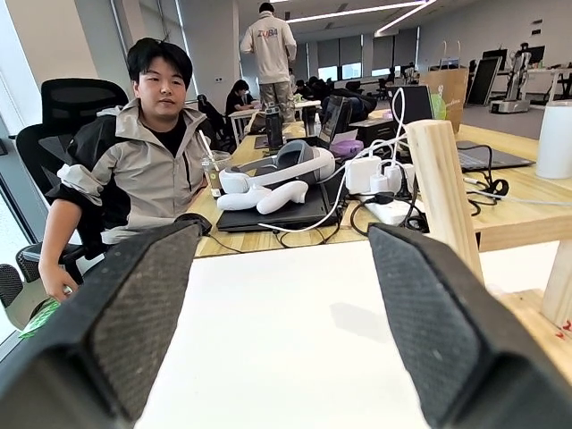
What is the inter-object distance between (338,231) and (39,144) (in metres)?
1.031

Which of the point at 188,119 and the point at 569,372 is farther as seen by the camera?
the point at 188,119

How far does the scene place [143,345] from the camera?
0.213 ft

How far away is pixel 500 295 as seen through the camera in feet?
1.112

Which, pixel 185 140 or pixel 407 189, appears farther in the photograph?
pixel 185 140

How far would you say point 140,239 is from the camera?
0.239 ft

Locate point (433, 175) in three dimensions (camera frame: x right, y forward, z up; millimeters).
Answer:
(120, 218, 37)

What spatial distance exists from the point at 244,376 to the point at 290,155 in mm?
620

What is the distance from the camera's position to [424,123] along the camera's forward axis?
21.2cm

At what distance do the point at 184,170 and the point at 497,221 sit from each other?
922 millimetres

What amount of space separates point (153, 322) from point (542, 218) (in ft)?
1.010

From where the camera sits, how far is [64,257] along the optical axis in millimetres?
846

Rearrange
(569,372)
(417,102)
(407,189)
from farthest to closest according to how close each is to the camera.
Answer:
(417,102) → (407,189) → (569,372)

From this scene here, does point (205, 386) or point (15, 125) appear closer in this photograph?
point (205, 386)

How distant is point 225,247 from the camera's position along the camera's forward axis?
21.42 inches

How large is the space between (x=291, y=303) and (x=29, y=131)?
3.500ft

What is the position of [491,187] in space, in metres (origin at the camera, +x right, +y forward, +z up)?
(0.457, 0.599, 0.076)

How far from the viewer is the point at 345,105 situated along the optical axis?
38.41 inches

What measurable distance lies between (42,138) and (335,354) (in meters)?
1.143

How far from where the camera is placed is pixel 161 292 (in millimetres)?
73

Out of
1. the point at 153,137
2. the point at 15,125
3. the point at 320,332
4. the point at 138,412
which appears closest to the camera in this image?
the point at 138,412

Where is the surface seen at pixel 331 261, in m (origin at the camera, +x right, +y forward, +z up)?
(0.077, 0.445, -0.065)

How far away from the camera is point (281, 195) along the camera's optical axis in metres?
0.592
